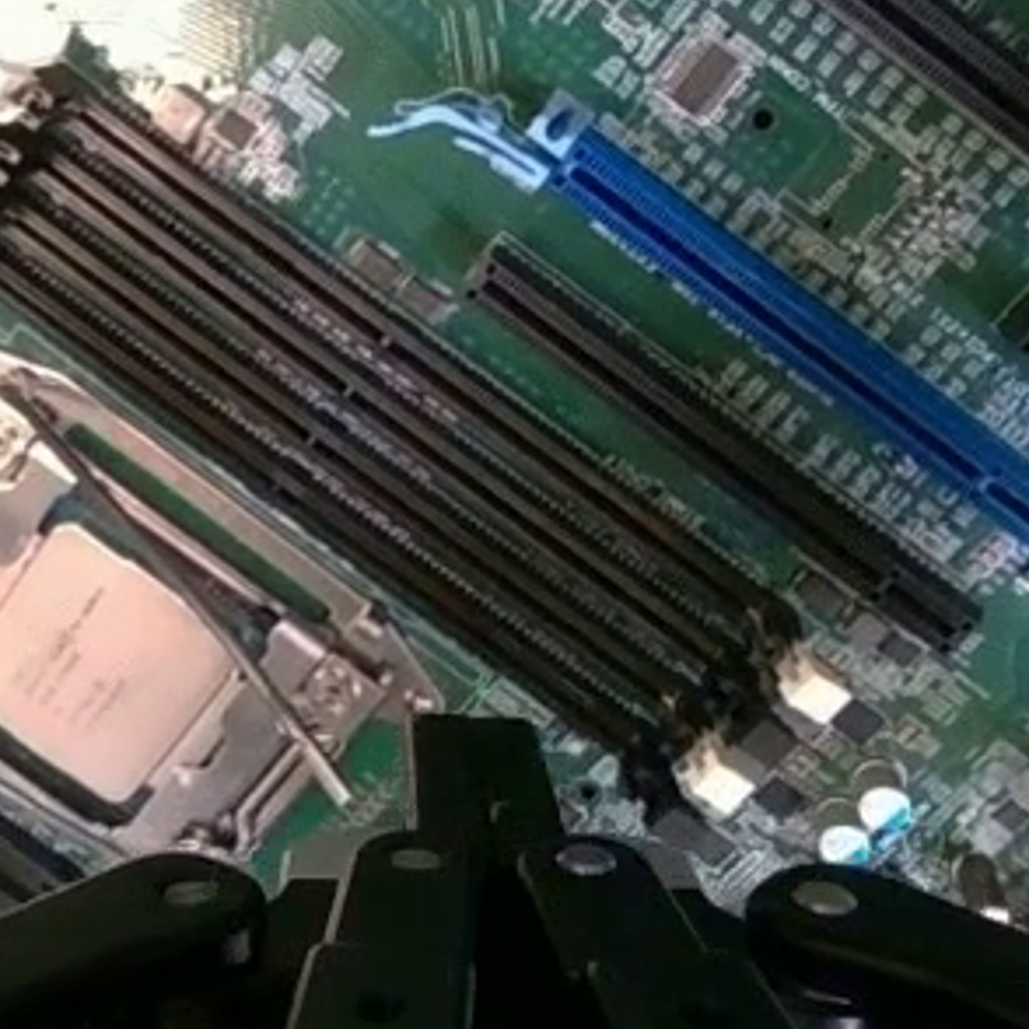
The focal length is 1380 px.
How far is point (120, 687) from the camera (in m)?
0.233
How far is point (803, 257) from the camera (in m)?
0.198
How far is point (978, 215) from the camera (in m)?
0.191
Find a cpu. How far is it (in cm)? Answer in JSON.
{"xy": [92, 656], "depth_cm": 23.2}
